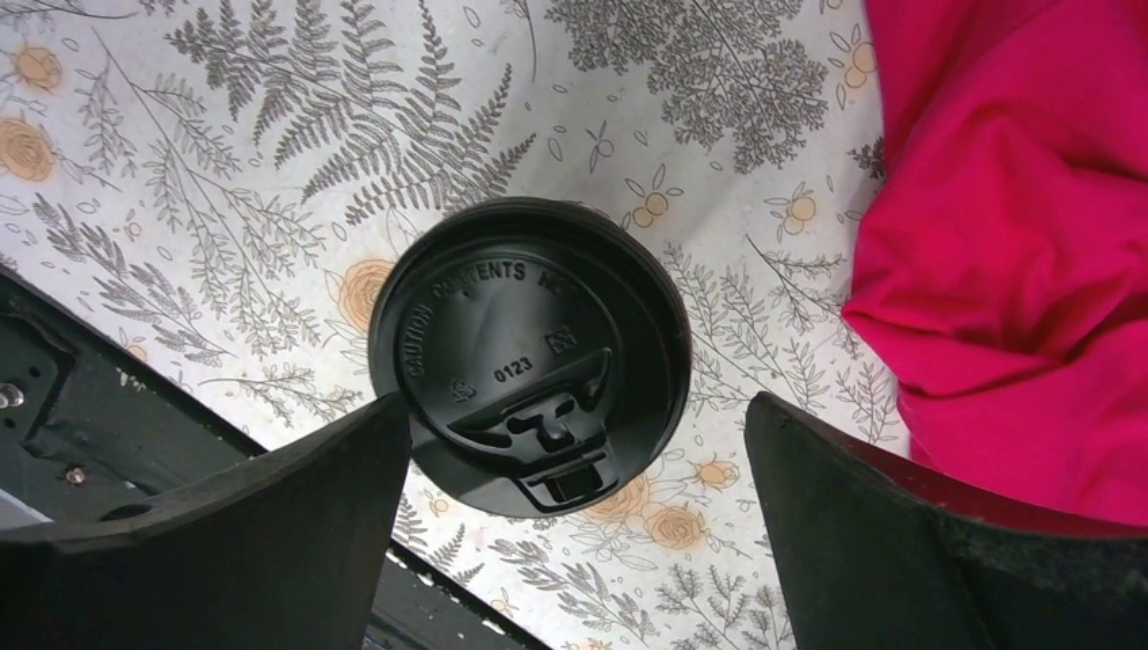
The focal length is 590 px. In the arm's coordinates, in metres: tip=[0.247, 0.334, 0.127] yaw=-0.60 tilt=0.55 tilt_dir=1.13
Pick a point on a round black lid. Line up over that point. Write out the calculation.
Round black lid: pixel (528, 339)
Spot straight below the gripper: (577, 401)
Gap right in the image ≈ -0.012 m
Gap up in the image ≈ 0.016 m
Image right, in the arm's axes = (cos(yaw), sin(yaw)) = (cos(-0.60), sin(-0.60)) = (0.825, -0.565)
Image up, in the arm's axes = (-sin(yaw), cos(yaw)) = (0.565, 0.825)
Move = gap right · image right + gap up · image up = -0.012 · (0.825, -0.565) + 0.016 · (0.565, 0.825) = (-0.001, 0.020) m
Goal = tip + move = (0.247, 0.334) + (-0.001, 0.020) = (0.246, 0.354) m
Distance to move = √((-0.001)² + 0.020²) = 0.02002 m
Lined up to begin with (within 0.02 m)? 0.02002 ≥ 0.02, so no
